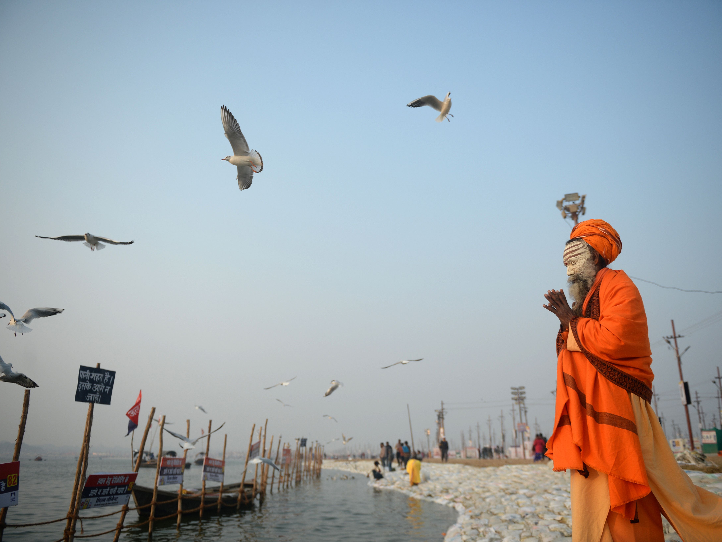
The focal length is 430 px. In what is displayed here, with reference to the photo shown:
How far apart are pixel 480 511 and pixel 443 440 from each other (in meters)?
21.2

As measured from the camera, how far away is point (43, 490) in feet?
93.1

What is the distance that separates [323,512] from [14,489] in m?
13.1

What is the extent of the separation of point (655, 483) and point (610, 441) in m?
0.30

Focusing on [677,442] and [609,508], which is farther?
[677,442]

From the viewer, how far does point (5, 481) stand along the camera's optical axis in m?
5.28

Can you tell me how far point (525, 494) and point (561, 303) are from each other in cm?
1052

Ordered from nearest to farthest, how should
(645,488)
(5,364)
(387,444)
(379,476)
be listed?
(645,488) → (5,364) → (379,476) → (387,444)

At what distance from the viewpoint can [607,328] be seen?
2.30 meters

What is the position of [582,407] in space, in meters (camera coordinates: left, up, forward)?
(-1.25, -0.77, 2.38)

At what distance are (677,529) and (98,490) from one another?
25.6 feet

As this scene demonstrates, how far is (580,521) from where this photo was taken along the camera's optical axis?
2.29 m

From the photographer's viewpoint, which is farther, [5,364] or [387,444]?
[387,444]

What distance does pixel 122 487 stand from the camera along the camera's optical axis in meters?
7.26

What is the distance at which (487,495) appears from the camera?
13.2 metres

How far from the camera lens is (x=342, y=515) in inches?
601

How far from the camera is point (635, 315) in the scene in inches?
90.5

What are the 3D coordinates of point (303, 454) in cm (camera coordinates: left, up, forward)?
(461, -1496, 3506)

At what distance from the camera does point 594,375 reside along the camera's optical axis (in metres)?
2.40

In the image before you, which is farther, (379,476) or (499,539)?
(379,476)

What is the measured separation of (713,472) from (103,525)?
17478 mm

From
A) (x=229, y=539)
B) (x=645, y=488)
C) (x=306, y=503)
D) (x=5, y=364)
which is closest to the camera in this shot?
(x=645, y=488)

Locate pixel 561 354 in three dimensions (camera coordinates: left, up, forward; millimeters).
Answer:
(-1244, -514, 2620)
